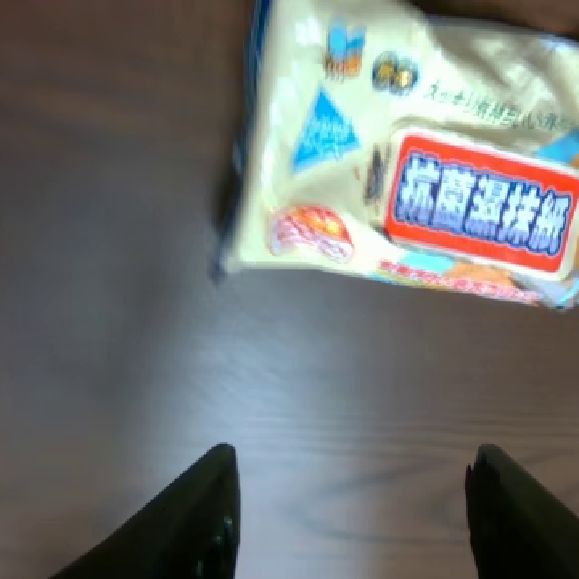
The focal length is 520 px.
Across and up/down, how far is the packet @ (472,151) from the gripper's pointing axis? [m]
To center the packet @ (472,151) on the tool axis, the gripper moves 0.049 m right and 0.030 m up.
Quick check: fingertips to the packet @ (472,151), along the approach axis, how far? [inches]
Counting only the direction the gripper points, the packet @ (472,151) is ahead of the jaw tips by 5.5 in.
